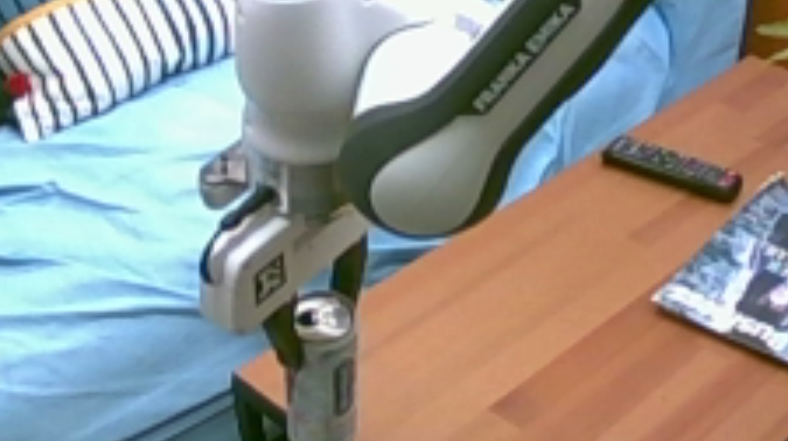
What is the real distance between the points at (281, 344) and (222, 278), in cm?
13.6
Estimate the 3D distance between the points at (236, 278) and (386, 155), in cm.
17.9
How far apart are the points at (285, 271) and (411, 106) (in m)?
0.218
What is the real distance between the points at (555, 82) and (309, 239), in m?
0.272
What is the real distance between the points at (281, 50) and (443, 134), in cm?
12.8
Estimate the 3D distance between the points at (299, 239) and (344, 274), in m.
0.104
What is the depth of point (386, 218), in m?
0.828
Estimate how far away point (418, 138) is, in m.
0.797
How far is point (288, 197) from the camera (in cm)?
93.2
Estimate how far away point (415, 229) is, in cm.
83.2
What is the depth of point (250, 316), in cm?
95.5
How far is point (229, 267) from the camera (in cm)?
92.2
